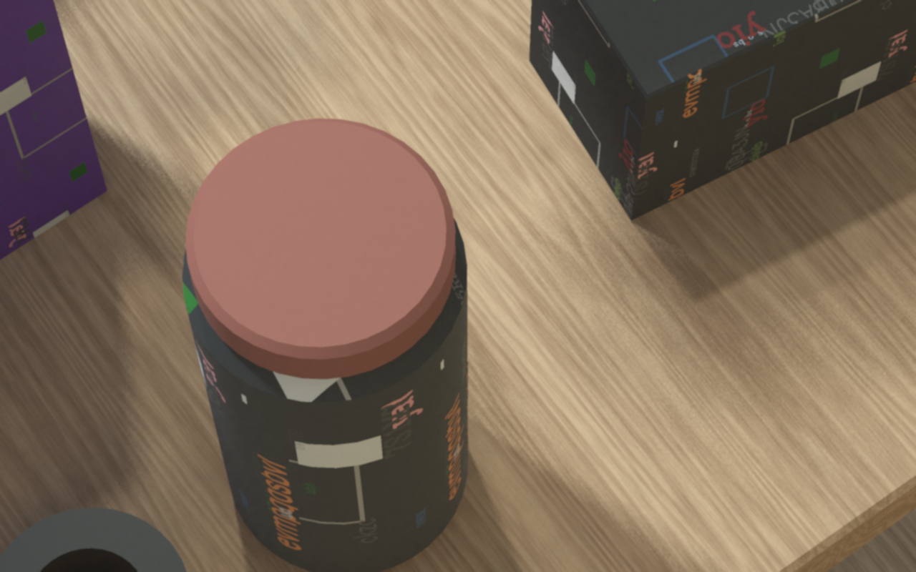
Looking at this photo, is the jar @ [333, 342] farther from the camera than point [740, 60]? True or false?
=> False.
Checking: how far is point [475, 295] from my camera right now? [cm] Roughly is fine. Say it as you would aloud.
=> Seventy-one centimetres.
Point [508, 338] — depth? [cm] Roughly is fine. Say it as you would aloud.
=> Seventy-one centimetres.
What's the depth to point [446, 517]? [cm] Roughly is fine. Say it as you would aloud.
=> Sixty-seven centimetres.
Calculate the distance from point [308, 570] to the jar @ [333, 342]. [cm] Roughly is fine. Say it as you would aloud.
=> Fourteen centimetres.
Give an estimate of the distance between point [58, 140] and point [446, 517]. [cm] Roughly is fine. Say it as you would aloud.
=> Fifteen centimetres.
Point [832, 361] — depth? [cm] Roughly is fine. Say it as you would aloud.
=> Seventy centimetres.
